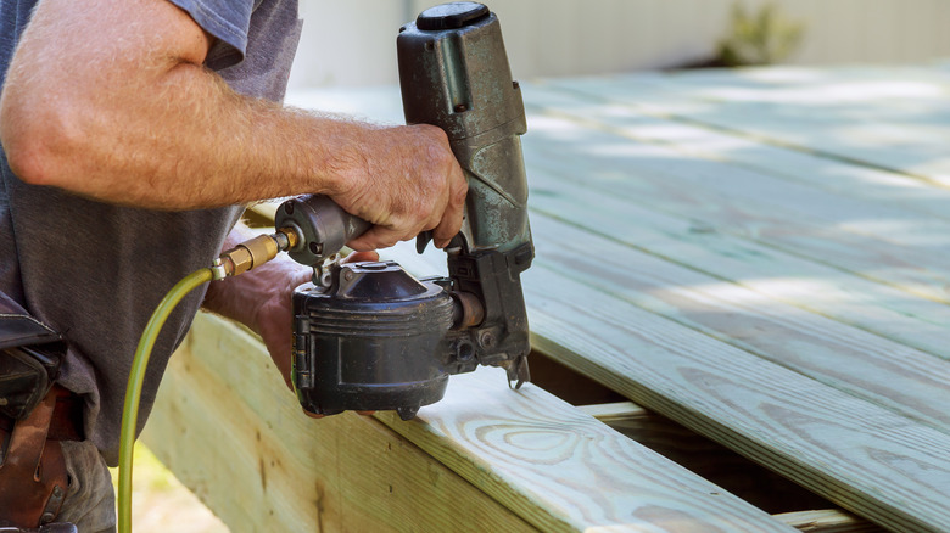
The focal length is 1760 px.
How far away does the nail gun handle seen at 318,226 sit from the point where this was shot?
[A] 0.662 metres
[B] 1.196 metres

[B]

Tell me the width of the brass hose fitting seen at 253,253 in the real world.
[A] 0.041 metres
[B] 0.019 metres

[B]

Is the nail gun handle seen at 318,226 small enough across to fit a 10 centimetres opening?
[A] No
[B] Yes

[B]

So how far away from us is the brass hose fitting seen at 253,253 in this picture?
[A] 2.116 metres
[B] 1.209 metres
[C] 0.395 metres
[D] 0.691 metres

[B]

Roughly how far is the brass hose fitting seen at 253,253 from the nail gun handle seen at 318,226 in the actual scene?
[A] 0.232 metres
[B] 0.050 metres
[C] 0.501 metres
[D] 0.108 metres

[B]

